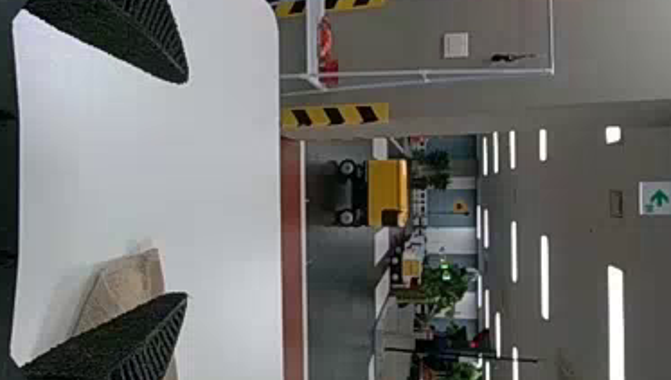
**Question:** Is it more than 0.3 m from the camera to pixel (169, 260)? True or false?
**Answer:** true

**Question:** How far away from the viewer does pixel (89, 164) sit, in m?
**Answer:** roughly 0.293 m

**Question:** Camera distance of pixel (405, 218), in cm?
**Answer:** roughly 425.5 cm

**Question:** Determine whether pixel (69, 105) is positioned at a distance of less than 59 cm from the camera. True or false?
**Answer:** true

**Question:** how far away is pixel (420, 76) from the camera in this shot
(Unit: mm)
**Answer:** roughly 2020 mm

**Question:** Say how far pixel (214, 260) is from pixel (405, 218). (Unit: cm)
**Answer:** roughly 391.4 cm

